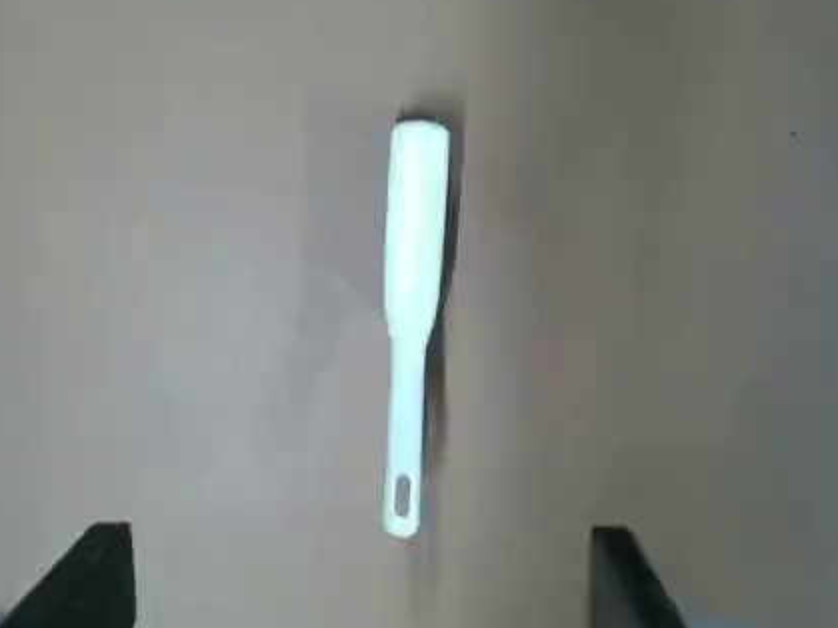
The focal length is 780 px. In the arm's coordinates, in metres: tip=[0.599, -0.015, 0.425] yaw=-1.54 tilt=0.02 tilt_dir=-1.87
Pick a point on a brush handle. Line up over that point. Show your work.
Brush handle: at (401, 501)
Going straight down, the gripper lands at: (393, 287)
Error right in the picture ≈ 0.004 m
Error up in the picture ≈ -0.142 m
Picture right, in the arm's axes = (cos(yaw), sin(yaw)) = (cos(-1.54), sin(-1.54)) = (0.031, -1.000)
Picture up, in the arm's axes = (-sin(yaw), cos(yaw)) = (1.000, 0.031)
Move = error right × picture right + error up × picture up = 0.004 × (0.031, -1.000) + (-0.142) × (1.000, 0.031) = (-0.142, -0.008) m
Target = tip + move = (0.599, -0.015) + (-0.142, -0.008) = (0.457, -0.023) m
Length of the move = √((-0.142)² + (-0.008)²) = 0.142 m
Already lined up (within 0.02 m)? 0.142 ≥ 0.02, so no
